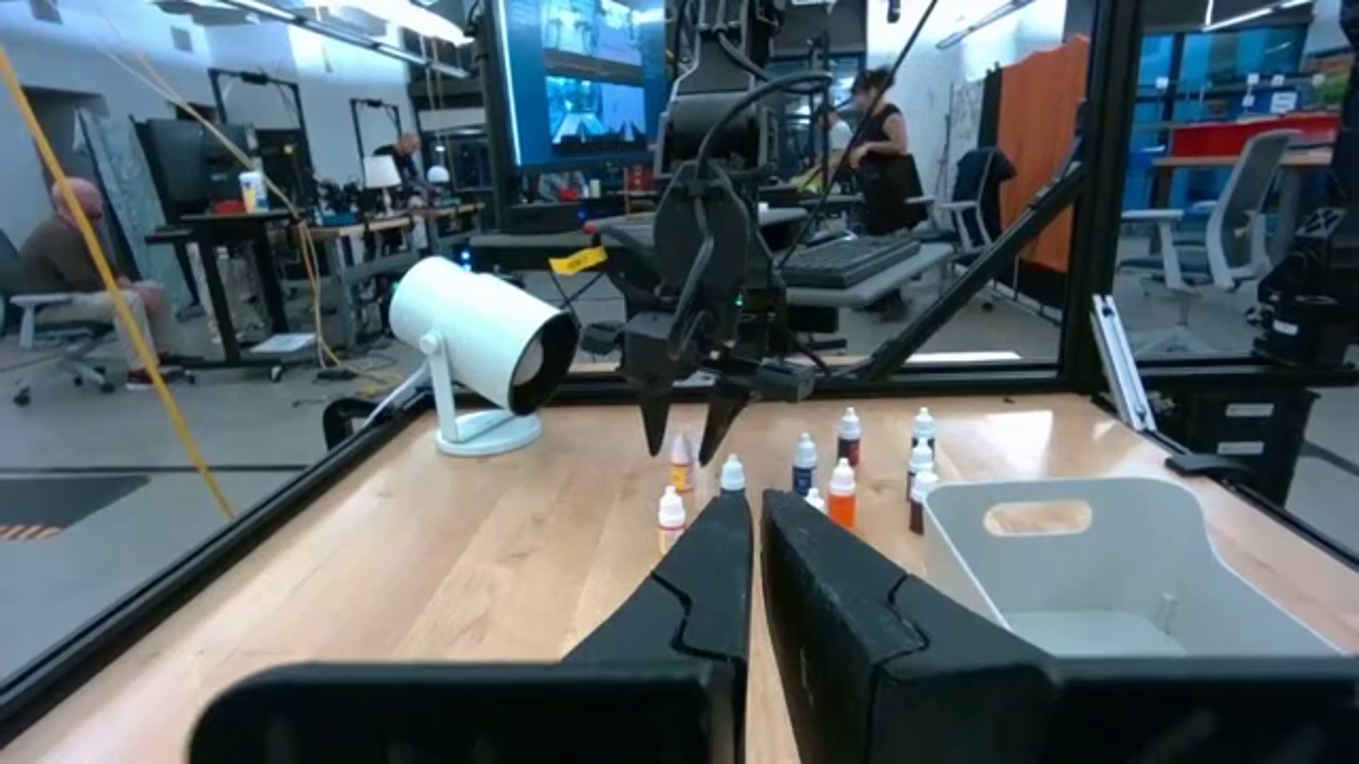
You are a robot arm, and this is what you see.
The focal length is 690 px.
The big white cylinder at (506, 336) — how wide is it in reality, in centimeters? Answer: about 9.2 cm
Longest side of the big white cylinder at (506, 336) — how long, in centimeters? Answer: about 16.9 cm
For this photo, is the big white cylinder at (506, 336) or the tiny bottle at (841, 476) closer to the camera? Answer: the tiny bottle
